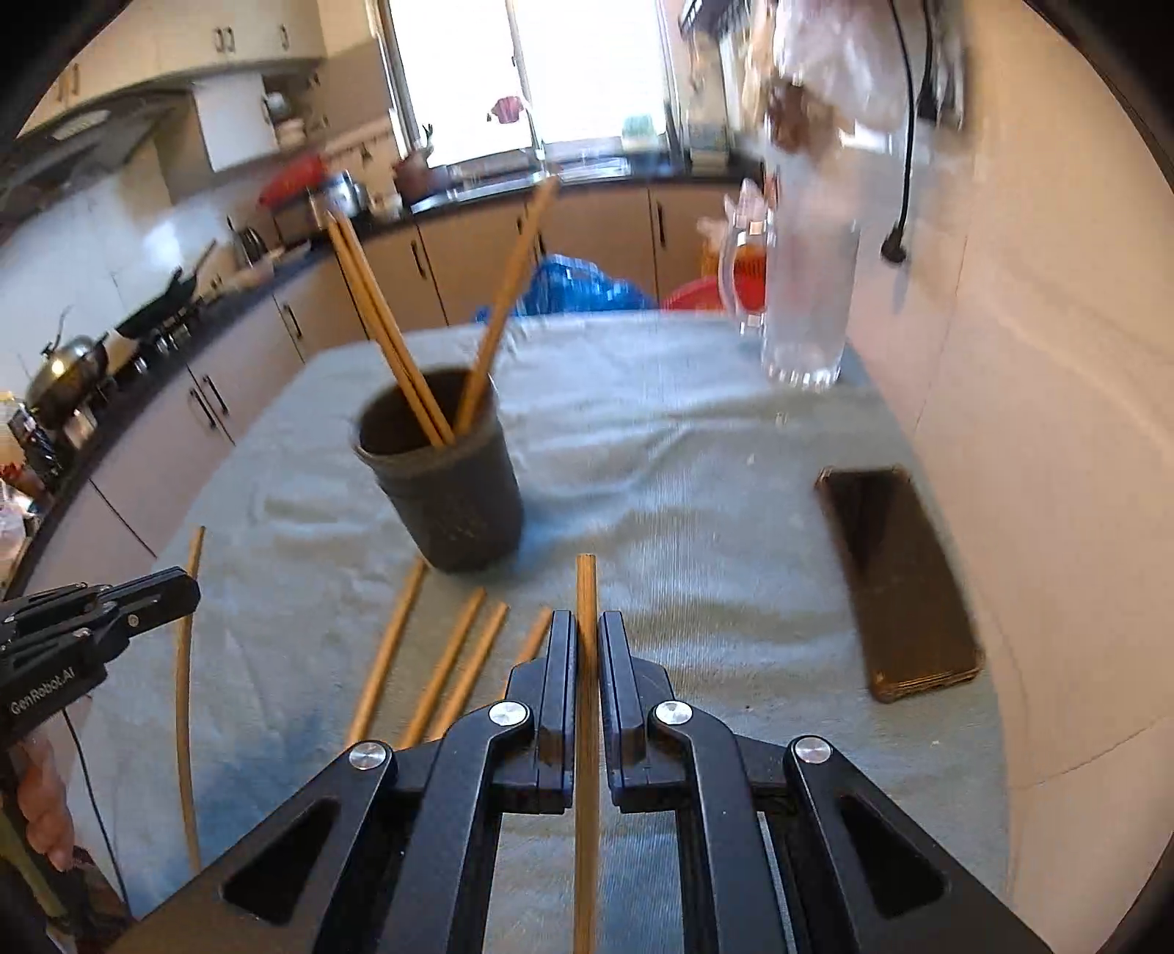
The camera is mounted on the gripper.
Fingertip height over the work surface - 3.9 in
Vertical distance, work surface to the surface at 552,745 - 5.5 in
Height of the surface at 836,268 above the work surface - 4.5 in
